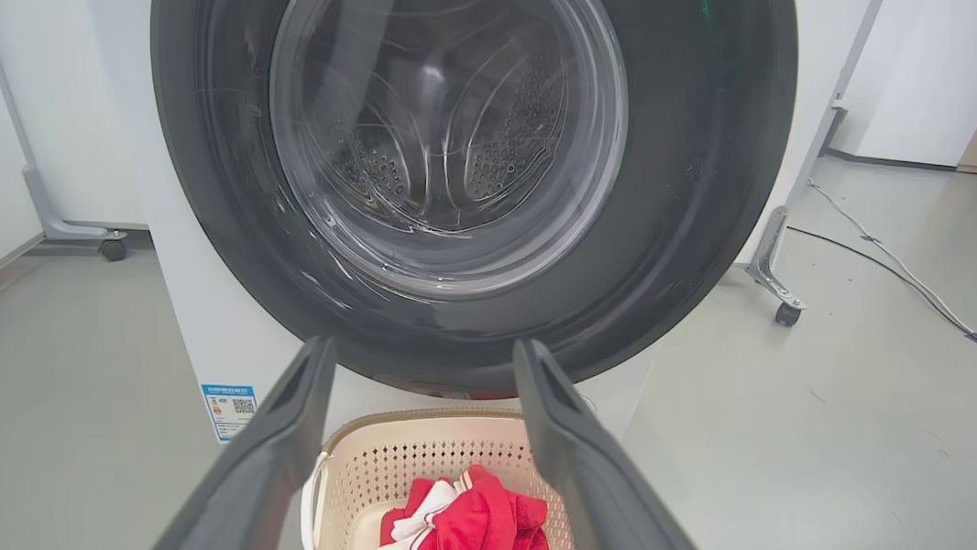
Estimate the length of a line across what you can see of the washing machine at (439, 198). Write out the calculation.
True size ≈ 52.3 cm
Opposite edges: (146, 198), (766, 198)
Size in pixels = 766 - 146 = 620 px
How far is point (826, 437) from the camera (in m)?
0.70
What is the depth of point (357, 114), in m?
0.44
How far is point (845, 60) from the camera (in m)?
0.85
